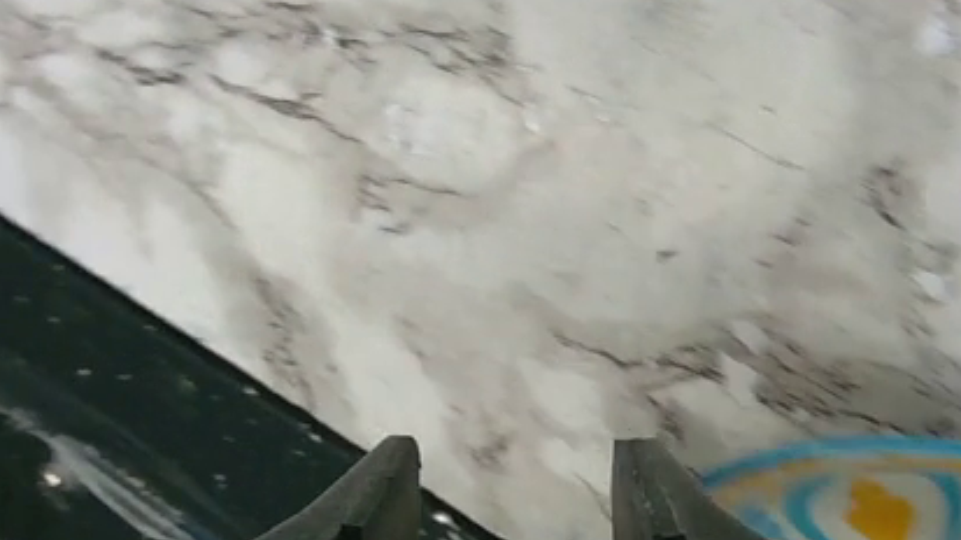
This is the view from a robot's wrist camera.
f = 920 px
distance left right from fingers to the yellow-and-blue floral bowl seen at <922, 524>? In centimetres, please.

Right: 8 centimeters.

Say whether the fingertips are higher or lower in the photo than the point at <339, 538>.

Higher.

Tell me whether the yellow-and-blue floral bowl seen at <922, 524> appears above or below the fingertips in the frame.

Below.

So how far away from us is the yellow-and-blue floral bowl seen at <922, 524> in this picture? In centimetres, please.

Roughly 18 centimeters.

